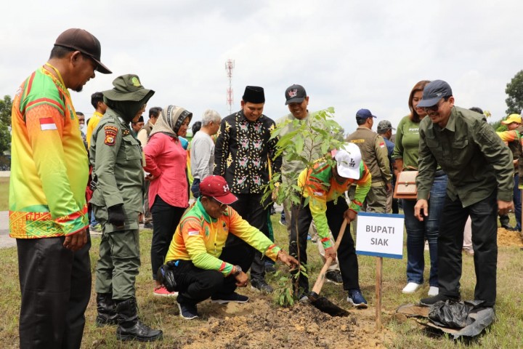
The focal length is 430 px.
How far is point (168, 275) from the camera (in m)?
3.998
